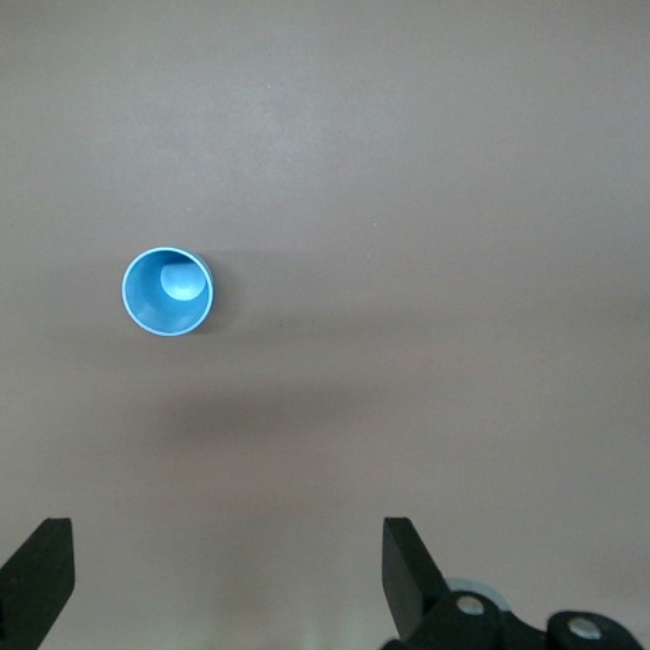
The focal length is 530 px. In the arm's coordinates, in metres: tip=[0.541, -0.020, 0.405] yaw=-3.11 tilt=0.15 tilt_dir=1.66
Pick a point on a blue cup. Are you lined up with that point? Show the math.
Blue cup: at (167, 293)
Where the gripper would land: (249, 297)
Gap right in the image ~ -0.086 m
Gap up in the image ~ 0.008 m
Image right, in the arm's axes = (cos(yaw), sin(yaw)) = (cos(-3.11), sin(-3.11)) = (-1.000, -0.032)
Image up, in the arm's axes = (-sin(yaw), cos(yaw)) = (0.032, -1.000)
Move = gap right * image right + gap up * image up = -0.086 * (-1.000, -0.032) + 0.008 * (0.032, -1.000) = (0.086, -0.005) m
New position = tip + move = (0.541, -0.020) + (0.086, -0.005) = (0.627, -0.025) m
Length of the move = sqrt(0.086**2 + (-0.005)**2) = 0.086 m
Lined up (within 0.02 m)? 0.086 >= 0.02, so no
